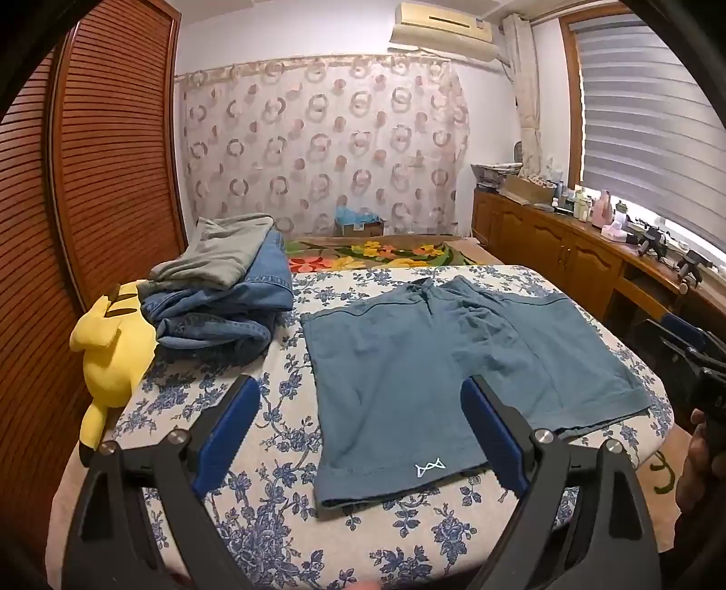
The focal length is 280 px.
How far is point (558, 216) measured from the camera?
134.0 centimetres

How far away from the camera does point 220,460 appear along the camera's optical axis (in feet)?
0.224

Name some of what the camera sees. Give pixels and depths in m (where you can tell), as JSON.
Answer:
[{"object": "floral bedsheet", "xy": [290, 513], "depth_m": 0.157}, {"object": "yellow plush toy", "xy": [112, 355]}, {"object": "louvred wooden wardrobe", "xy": [105, 173]}]

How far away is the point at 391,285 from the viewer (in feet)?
1.537

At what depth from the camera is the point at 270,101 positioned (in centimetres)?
161.6

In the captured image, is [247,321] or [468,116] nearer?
[247,321]

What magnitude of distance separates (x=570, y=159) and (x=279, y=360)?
7.248ft

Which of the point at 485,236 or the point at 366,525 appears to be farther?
the point at 485,236

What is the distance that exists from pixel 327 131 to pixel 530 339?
2.053 metres

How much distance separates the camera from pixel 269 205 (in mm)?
2019

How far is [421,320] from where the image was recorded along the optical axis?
1.202 feet

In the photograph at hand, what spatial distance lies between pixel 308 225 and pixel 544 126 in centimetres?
212.1

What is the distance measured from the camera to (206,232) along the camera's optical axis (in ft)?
1.244

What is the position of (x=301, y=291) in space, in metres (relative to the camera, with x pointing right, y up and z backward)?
(-0.098, 0.017, -0.454)

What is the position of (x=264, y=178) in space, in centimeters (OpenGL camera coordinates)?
(-73.7, 94.6, -190.9)

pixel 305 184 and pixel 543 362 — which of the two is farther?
pixel 305 184

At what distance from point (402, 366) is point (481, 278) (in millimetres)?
292

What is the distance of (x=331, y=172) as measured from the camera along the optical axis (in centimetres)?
197.1
